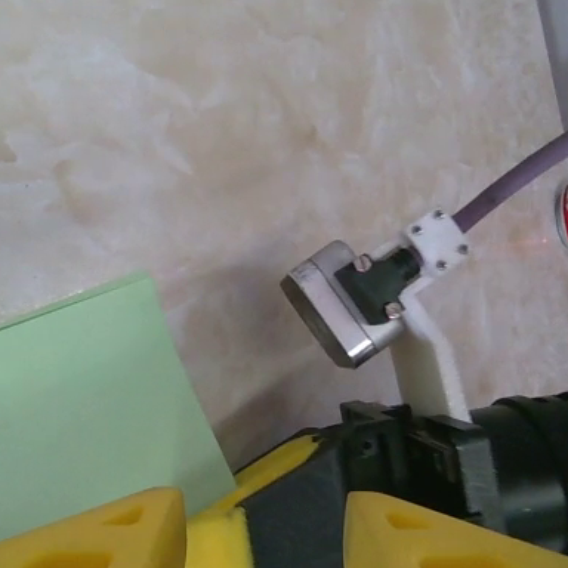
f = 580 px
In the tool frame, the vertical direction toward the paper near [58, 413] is down.
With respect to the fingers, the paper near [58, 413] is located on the left.
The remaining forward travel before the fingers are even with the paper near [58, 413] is 81 mm.
